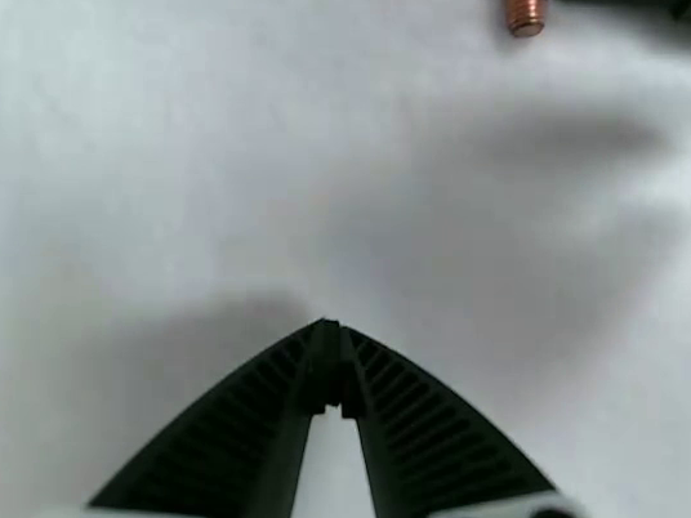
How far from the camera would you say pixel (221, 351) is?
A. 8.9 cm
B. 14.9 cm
B
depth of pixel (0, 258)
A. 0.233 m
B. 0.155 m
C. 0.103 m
B
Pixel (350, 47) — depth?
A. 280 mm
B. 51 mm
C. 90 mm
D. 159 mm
D
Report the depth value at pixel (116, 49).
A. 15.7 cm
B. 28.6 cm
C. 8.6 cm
A
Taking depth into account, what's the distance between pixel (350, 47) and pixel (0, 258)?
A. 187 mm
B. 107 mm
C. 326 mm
B
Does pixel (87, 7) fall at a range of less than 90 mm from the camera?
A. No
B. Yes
A
